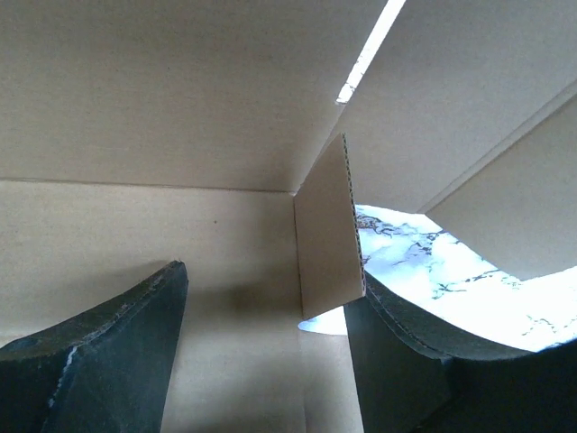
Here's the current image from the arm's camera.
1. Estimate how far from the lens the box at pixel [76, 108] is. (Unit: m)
0.113 metres
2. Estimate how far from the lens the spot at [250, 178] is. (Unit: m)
0.158 metres
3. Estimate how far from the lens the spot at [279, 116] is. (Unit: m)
0.123 metres
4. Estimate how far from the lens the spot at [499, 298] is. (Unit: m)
0.191 metres
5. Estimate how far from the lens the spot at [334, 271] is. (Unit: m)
0.130 metres
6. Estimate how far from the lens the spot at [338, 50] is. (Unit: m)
0.100 metres
